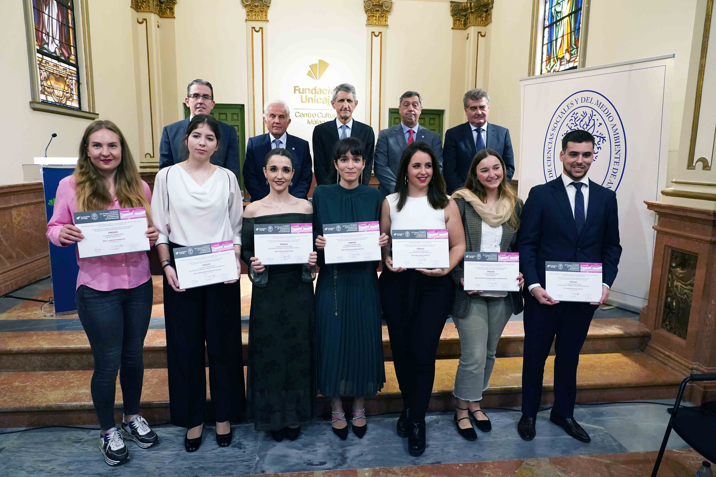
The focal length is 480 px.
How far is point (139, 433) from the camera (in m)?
2.68
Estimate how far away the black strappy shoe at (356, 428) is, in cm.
284.7
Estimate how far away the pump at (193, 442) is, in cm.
272.0
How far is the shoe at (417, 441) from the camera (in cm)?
270.3
